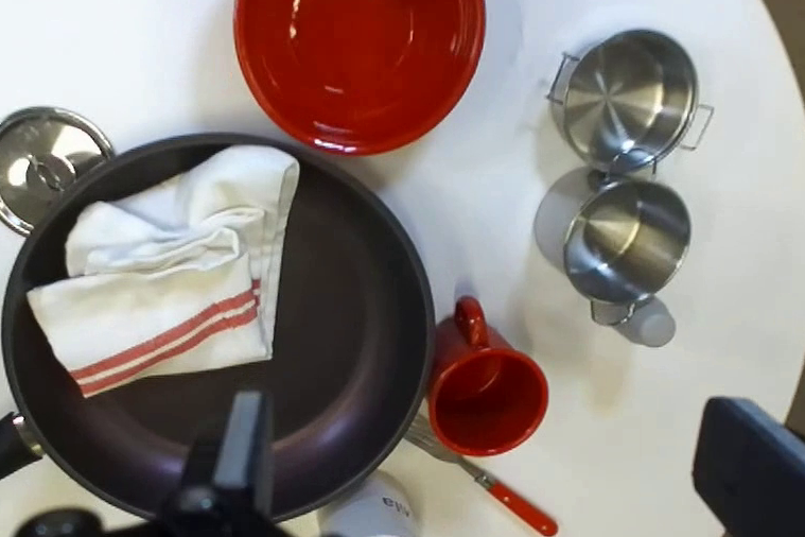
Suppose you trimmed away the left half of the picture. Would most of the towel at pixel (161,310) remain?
no
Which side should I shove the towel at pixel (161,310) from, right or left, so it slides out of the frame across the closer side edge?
right
